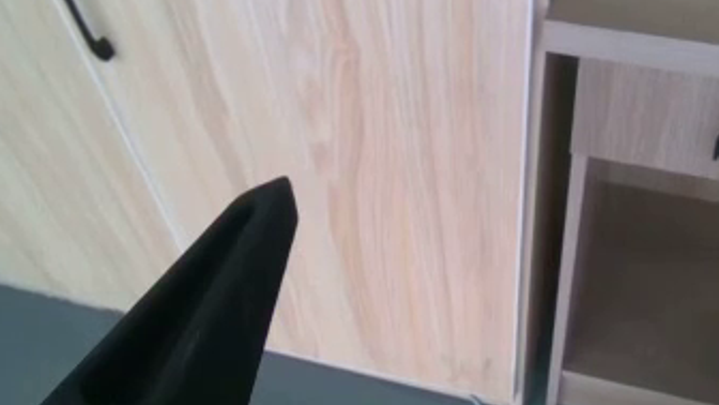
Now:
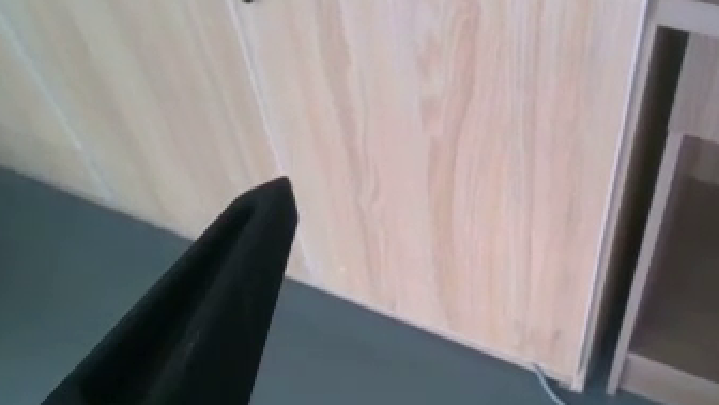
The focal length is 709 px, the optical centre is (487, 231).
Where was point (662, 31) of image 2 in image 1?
[551, 57]
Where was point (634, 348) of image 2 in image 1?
[568, 366]
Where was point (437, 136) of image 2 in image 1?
[334, 181]
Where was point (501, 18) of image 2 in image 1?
[382, 57]
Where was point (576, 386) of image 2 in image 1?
out of view
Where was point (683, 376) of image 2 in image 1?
[619, 387]
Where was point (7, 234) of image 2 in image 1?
out of view
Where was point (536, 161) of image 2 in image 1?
[440, 198]
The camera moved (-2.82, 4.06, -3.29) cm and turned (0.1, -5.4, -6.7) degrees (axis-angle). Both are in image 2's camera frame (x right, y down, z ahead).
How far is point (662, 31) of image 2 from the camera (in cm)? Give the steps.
Same point in image 1: (551, 57)
Lens distortion: small
Corrected for the turn = (551, 57) rotated by (-0.1, 5.4, 6.7) degrees = (639, 69)
Parallax in y = 69 - 31 = 38 px
Pixels from centre = 69 - 231 = -162 px
Depth = (focal length * move down - pixels from centre * move ahead) / parallax = (709 * 4.06 - (-162) * (-3.29)) / 38 = (2878.54 - 532.98) / 38 = 2345.56 / 38 = 61.7 cm
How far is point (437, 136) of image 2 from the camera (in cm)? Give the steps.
Same point in image 1: (334, 181)
Lens distortion: small
Corrected for the turn = (334, 181) rotated by (-0.1, 5.4, 6.7) degrees = (409, 170)
Parallax in y = 170 - 136 = 34 px
Pixels from centre = 170 - 231 = -61 px
Depth = (focal length * move down - pixels from centre * move ahead) / parallax = (709 * 4.06 - (-61) * (-3.29)) / 34 = (2878.54 - 200.69) / 34 = 2677.85 / 34 = 78.8 cm
